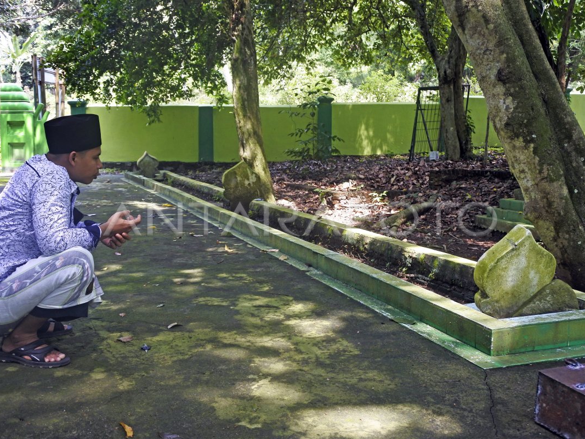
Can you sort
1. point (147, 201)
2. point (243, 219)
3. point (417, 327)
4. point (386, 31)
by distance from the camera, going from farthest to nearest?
point (386, 31) > point (147, 201) > point (243, 219) > point (417, 327)

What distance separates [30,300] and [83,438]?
98cm

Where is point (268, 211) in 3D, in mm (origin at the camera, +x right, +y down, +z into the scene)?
(-337, -114, 9090)

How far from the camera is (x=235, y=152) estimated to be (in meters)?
18.7

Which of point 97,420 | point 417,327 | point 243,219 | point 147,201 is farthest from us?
point 147,201

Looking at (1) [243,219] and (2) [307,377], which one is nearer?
(2) [307,377]

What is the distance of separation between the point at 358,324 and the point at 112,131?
51.8 ft

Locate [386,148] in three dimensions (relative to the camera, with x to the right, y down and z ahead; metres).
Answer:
(2.85, -2.15, 19.17)

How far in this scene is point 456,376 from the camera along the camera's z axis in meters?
3.68

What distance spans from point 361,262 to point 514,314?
2013 mm

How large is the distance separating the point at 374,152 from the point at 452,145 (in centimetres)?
609

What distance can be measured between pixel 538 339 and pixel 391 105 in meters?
15.7

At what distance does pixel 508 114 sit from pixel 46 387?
3739mm

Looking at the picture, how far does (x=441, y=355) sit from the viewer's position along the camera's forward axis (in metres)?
4.02

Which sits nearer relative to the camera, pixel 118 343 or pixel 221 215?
pixel 118 343

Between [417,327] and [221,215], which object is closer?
[417,327]

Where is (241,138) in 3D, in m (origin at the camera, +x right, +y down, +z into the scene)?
(-0.81, -1.29, 10.14)

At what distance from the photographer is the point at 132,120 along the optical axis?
18.8 metres

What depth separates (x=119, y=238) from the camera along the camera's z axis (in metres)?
3.77

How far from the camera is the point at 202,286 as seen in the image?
5.74 meters

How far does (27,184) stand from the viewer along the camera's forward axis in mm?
3606

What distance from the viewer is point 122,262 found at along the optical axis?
22.2 feet

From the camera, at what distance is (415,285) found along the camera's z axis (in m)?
5.20
